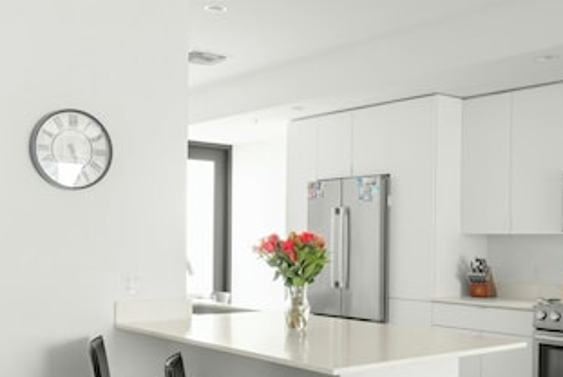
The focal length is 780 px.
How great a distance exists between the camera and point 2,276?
3516 millimetres

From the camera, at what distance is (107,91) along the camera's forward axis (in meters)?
3.86

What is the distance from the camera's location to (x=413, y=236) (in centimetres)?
567

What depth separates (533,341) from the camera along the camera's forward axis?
4.75 m

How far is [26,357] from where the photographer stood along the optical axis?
355 centimetres

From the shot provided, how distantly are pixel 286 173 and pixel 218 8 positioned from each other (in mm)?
2381

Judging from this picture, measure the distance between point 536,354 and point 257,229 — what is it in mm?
3855

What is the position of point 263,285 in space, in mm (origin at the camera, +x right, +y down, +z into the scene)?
(-181, 1001, 8000)

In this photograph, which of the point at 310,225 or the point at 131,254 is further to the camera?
the point at 310,225

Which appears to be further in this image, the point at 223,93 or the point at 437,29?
the point at 223,93

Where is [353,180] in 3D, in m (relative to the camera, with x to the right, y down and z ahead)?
(0.57, -0.06, 6.12)

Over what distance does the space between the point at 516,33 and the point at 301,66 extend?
1939 millimetres

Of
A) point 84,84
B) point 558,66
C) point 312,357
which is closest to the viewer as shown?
point 312,357

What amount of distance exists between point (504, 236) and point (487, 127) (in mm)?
851

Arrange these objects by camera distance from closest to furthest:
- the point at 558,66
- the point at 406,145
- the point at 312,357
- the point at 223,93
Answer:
the point at 312,357 → the point at 558,66 → the point at 406,145 → the point at 223,93

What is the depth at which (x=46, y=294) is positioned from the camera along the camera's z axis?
3.62m

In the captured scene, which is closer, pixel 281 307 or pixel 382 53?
pixel 382 53

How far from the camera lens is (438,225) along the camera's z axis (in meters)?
5.54

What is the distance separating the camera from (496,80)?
16.7ft

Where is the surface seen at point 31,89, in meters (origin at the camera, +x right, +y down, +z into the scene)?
(-1.12, -0.44, 3.65)

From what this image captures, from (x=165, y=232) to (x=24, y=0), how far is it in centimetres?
124

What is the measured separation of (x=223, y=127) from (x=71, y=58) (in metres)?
3.53

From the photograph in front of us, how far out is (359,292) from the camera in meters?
5.96
